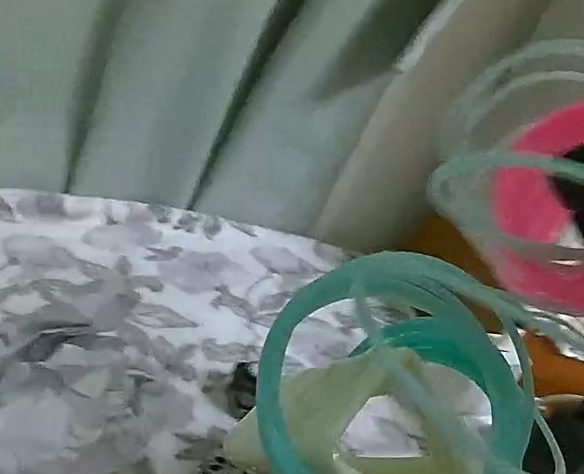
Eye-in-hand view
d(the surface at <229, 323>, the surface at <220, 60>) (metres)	0.201
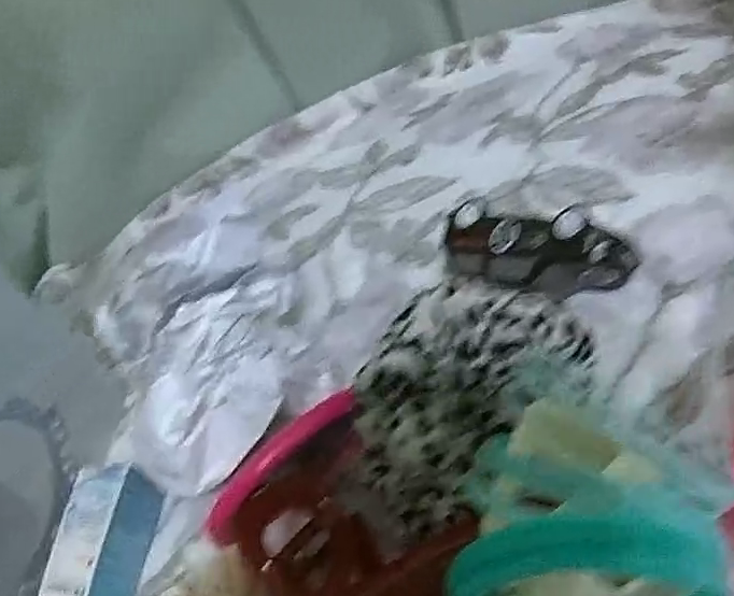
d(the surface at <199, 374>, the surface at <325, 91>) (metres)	0.276
